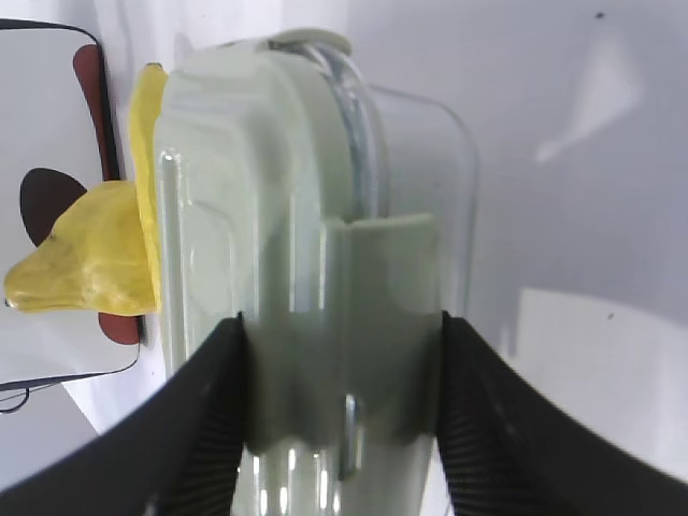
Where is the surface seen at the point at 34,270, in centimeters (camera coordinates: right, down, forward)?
(-15.4, 1.6, 26.3)

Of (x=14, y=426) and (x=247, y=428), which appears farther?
(x=14, y=426)

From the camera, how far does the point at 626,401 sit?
12.3cm

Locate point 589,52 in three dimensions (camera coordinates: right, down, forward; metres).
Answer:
(0.053, -0.041, 0.116)

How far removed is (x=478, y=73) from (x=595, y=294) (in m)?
0.063

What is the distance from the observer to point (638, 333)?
119mm

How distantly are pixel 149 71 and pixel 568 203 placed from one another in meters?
0.211

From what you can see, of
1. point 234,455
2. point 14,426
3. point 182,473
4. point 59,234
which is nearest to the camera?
point 182,473

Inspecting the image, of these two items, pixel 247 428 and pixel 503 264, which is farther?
pixel 503 264

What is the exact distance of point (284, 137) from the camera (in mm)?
101

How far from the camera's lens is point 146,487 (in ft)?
0.198

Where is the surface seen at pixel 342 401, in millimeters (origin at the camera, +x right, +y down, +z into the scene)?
(-1, 31, 100)

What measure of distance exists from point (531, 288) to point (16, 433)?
1.262 meters

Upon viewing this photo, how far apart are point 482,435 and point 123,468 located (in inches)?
2.02

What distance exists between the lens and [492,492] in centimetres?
7.6

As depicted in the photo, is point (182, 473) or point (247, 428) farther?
point (247, 428)

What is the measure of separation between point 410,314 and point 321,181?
0.097ft

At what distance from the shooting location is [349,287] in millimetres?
95

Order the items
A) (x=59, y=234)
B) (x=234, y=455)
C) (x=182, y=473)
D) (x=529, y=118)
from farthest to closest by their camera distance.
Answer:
1. (x=59, y=234)
2. (x=529, y=118)
3. (x=234, y=455)
4. (x=182, y=473)

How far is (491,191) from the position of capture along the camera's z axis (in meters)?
0.142

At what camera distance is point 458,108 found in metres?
0.146

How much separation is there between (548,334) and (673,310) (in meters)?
0.031

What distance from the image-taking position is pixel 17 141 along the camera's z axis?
1.072 feet
